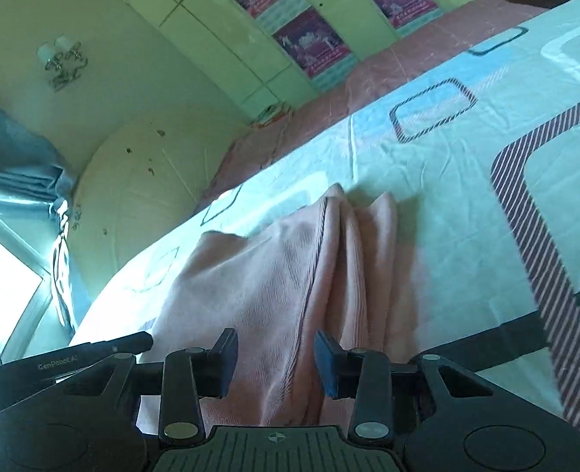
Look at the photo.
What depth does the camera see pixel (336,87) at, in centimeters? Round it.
172

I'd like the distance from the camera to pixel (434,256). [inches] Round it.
8

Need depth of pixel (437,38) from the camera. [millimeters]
1131

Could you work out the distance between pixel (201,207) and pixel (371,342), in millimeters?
1521

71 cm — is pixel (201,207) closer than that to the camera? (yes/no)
No.

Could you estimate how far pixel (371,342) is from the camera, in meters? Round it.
0.19

